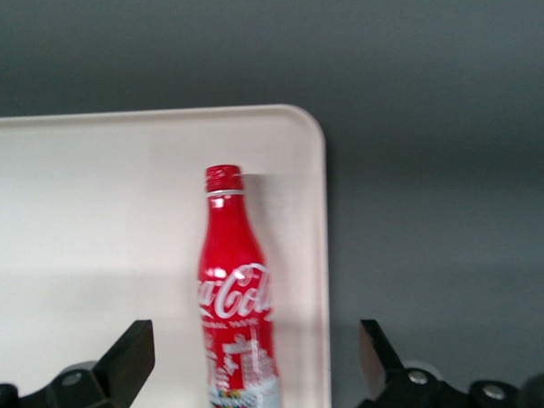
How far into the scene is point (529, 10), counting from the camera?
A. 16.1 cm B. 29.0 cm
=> B
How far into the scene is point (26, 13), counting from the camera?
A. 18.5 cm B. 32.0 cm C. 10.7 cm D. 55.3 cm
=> B
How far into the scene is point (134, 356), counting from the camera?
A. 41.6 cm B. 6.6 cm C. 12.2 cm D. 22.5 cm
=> C
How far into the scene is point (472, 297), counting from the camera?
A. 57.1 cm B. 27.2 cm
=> B
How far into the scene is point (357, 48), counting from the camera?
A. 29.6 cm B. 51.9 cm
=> A
